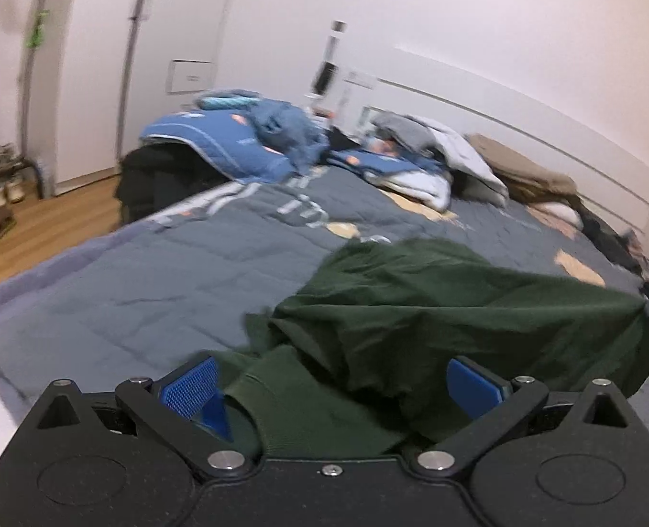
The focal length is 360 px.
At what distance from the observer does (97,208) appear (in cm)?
146.2

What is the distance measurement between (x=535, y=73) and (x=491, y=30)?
0.319 metres

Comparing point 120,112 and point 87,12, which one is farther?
point 120,112

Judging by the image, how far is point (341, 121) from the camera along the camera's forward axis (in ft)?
6.414

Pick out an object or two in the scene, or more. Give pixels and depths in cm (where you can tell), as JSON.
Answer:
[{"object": "dark green garment", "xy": [442, 318]}, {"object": "grey quilt", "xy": [155, 280], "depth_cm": 41.3}]

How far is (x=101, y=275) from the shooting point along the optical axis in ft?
1.280

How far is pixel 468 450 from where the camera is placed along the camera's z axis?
0.062 metres

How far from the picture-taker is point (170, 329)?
1.175ft

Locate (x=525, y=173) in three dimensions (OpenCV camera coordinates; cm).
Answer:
(87.0, -39.7, 133.0)

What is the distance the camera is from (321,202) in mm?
706

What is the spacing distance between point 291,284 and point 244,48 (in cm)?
210.0

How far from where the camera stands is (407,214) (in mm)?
824

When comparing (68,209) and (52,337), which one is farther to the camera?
(68,209)

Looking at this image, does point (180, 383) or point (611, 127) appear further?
point (611, 127)

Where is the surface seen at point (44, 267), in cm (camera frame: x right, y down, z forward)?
(-38.0, 0.4, 36.9)

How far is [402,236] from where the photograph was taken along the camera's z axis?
2.360 feet

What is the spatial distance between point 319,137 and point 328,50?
1019 millimetres

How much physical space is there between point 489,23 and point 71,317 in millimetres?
2043
